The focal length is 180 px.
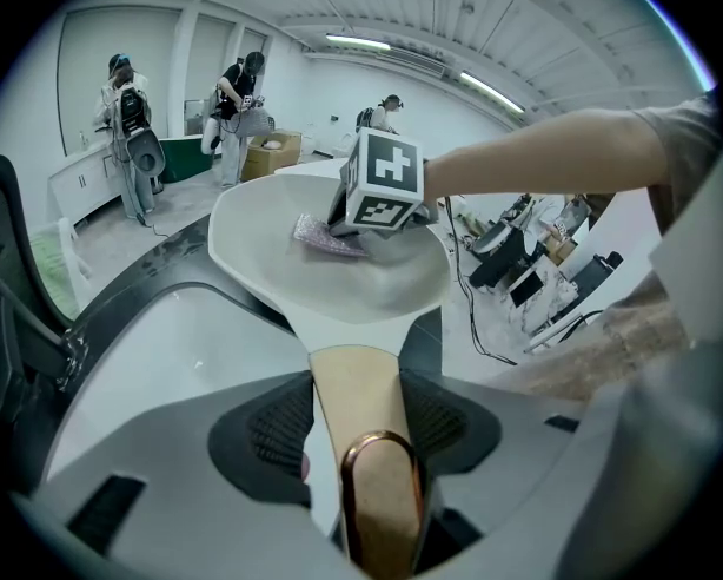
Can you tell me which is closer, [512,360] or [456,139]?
[512,360]

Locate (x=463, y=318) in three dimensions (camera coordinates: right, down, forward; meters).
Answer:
(0.968, 0.279, 1.556)

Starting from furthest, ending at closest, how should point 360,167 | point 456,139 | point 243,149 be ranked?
point 456,139 > point 243,149 > point 360,167

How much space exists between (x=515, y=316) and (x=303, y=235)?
2587 millimetres

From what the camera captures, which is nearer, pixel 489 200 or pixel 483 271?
pixel 483 271

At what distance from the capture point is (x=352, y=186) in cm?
15.9

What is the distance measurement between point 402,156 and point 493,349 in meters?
1.921

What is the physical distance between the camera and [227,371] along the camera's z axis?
0.522 feet

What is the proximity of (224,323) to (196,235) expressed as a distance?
0.195 m

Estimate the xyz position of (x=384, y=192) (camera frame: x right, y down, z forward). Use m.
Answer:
(0.021, -0.085, 0.143)

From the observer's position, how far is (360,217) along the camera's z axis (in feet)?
0.593

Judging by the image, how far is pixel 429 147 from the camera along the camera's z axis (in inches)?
127.06

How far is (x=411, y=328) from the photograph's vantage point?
25.9cm

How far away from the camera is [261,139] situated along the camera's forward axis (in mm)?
1740

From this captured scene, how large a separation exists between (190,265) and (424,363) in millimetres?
370

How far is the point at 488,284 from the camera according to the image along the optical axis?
2010 mm

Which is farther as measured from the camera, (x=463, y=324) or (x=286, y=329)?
(x=463, y=324)

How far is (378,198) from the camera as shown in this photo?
0.492ft

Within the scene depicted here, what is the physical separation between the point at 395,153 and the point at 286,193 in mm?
212

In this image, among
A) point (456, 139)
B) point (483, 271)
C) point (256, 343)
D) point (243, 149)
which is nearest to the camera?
point (256, 343)

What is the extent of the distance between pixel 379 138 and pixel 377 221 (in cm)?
8.4

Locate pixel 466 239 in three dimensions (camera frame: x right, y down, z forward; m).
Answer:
(1.850, -0.865, 2.792)

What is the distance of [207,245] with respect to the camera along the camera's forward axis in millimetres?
232
